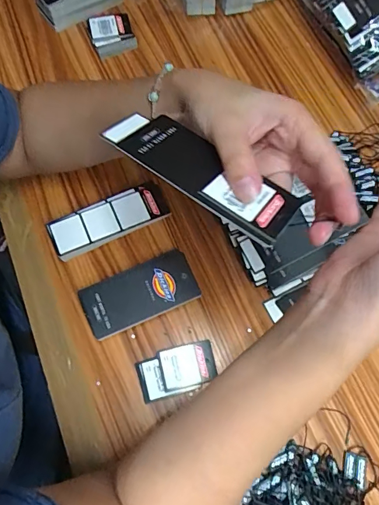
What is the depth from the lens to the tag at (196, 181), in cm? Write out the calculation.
Edges: (119, 121), (286, 226)
Physical span across the line of sight ≈ 11.7 cm
Span in pixels = √((286 - 119)² + (226 - 121)²) = 197 px
Focal length ≈ 400 px
Distance = focal length · physical span / span in pixels = 400 · 11.7 / 197 = 23.8 cm
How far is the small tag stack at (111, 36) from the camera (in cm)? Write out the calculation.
Edges: (90, 40), (131, 28)
Physical span across the line of sight ≈ 5.5 cm
Span in pixels = √((131 - 90)² + (40 - 28)²) = 43 px
Distance = focal length · physical span / span in pixels = 400 · 5.5 / 43 = 51.2 cm
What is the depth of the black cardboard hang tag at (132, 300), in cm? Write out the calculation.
Edges: (85, 317), (191, 271)
Physical span across the line of sight ≈ 11.4 cm
Span in pixels = √((191 - 85)² + (317 - 271)²) = 116 px
Distance = focal length · physical span / span in pixels = 400 · 11.4 / 116 = 39.3 cm
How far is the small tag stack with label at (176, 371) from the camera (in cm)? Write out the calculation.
Edges: (138, 381), (214, 361)
Physical span across the line of sight ≈ 7.5 cm
Span in pixels = √((214 - 138)² + (381 - 361)²) = 79 px
Distance = focal length · physical span / span in pixels = 400 · 7.5 / 79 = 38.0 cm
